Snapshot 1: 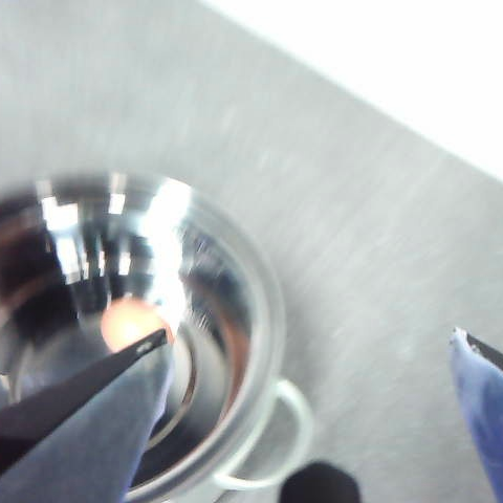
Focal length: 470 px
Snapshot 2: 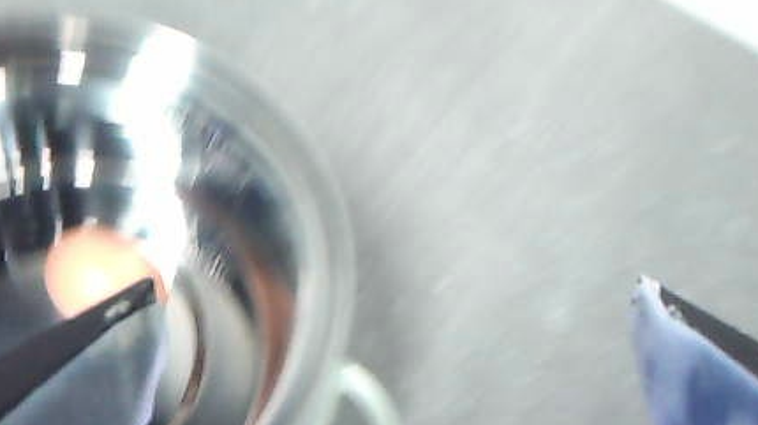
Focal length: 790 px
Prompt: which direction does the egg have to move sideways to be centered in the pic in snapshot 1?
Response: right

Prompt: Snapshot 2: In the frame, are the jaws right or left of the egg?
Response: right

